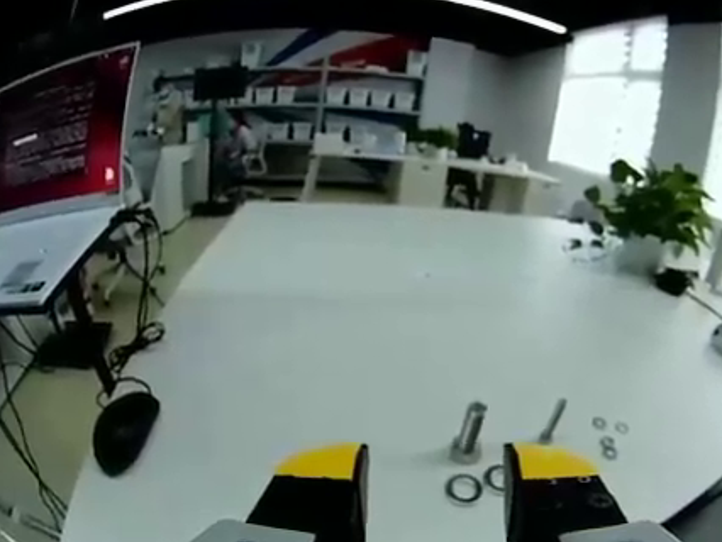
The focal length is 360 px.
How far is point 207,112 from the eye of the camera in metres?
4.040

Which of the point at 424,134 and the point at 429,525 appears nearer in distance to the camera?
the point at 429,525

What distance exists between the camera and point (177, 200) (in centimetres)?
363.7

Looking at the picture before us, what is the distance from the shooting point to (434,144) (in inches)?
142.22

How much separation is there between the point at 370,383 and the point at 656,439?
0.381 m

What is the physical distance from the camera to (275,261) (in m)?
0.759

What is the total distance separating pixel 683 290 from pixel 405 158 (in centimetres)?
285.2

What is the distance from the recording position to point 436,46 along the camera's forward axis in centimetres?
522.7

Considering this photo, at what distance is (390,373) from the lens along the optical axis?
1.453 feet

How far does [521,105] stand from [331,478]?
5987 millimetres

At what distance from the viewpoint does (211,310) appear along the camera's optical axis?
560 millimetres

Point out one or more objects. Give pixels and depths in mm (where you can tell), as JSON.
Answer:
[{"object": "large red-lit monitor screen", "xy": [61, 124]}, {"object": "white side desk", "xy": [0, 259]}, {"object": "large white rounded-edge meeting table", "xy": [373, 297], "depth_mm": 632}, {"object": "leafy green potted plant", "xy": [655, 199], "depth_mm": 746}]

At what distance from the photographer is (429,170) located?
10.730 feet

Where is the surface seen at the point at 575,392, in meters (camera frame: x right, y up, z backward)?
(0.283, -0.164, -0.400)

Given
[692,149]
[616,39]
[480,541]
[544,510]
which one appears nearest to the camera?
[544,510]

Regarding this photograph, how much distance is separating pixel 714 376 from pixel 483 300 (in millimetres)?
490

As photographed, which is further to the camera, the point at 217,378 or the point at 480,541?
the point at 217,378

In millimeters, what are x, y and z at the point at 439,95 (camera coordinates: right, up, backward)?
(1236, 3033, -5558)
